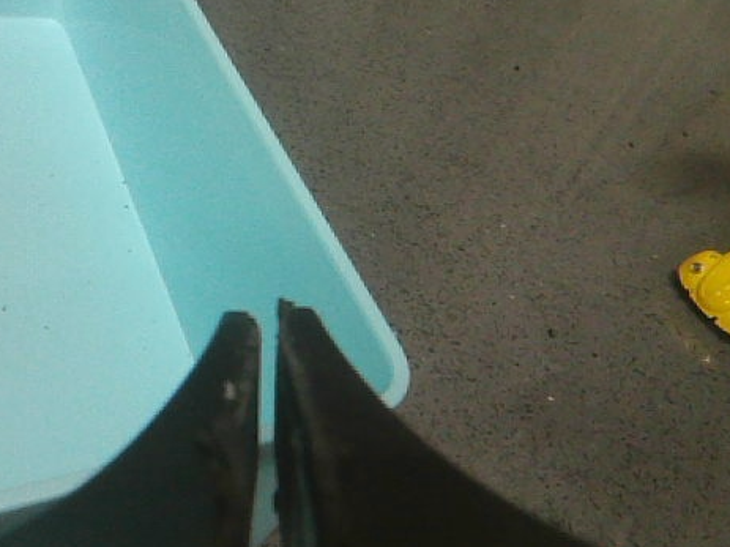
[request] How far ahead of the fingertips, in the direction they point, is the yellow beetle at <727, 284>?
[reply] ~0.247 meters.
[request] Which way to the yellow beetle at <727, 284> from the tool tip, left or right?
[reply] Right.
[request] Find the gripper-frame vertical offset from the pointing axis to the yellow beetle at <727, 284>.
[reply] 0.112 meters down.
